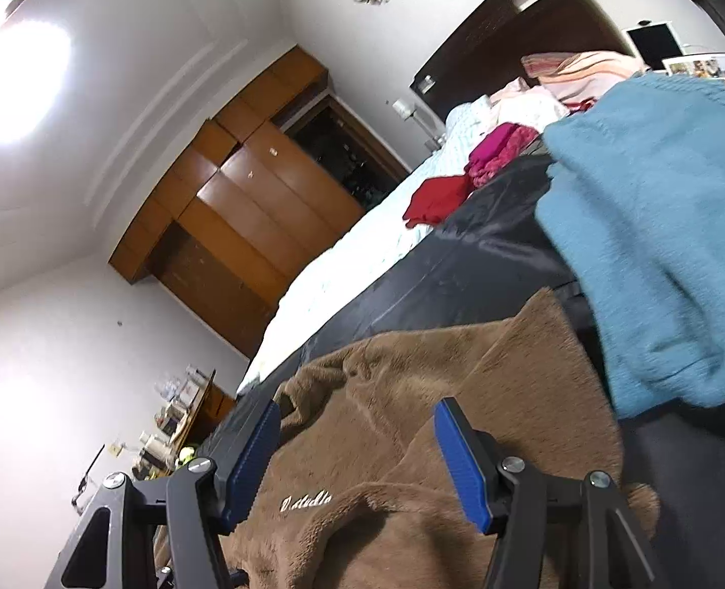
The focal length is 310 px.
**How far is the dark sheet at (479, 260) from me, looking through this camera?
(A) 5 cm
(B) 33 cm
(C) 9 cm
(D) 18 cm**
B

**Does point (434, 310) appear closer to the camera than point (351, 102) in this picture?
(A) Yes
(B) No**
A

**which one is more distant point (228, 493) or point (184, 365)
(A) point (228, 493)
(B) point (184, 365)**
B

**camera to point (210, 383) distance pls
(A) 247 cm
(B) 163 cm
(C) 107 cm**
A

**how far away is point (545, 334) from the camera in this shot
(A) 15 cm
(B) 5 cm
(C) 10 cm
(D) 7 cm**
A

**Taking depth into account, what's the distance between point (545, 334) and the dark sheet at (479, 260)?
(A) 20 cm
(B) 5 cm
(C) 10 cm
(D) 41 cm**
A

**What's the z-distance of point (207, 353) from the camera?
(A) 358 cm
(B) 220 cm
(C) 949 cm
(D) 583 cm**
A

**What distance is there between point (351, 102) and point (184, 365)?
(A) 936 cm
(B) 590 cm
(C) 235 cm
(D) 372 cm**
D

